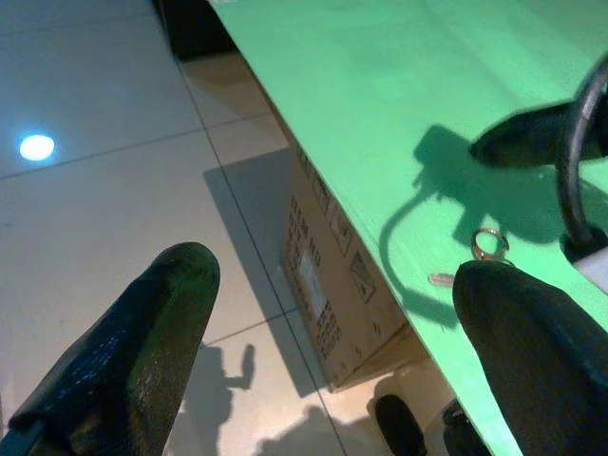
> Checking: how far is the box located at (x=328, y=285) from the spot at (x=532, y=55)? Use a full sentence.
Taking depth into account, the box located at (x=328, y=285) and the spot at (x=532, y=55) are 35.5cm apart.
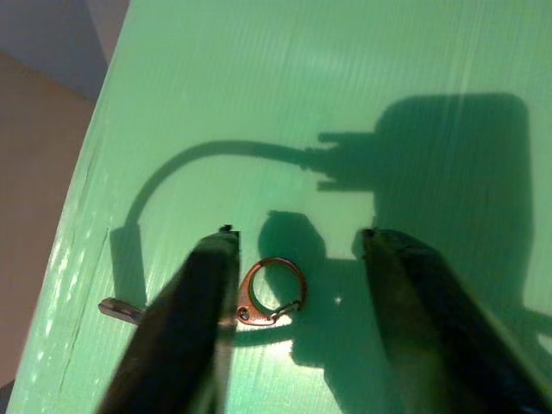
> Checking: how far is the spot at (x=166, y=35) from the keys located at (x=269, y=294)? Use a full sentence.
Taking depth into account, the spot at (x=166, y=35) and the keys located at (x=269, y=294) are 11.9cm apart.
